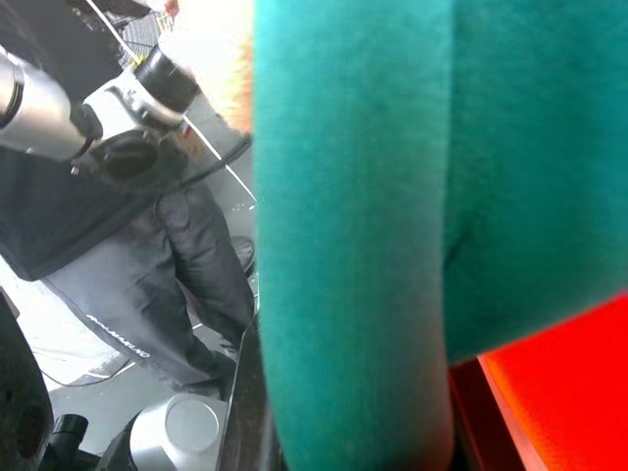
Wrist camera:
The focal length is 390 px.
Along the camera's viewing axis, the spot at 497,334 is 2.5 inches out.
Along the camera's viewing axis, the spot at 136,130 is 13.2 inches out.
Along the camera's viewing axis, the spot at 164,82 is 12.9 inches out.
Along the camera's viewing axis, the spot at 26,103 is 11.1 inches out.
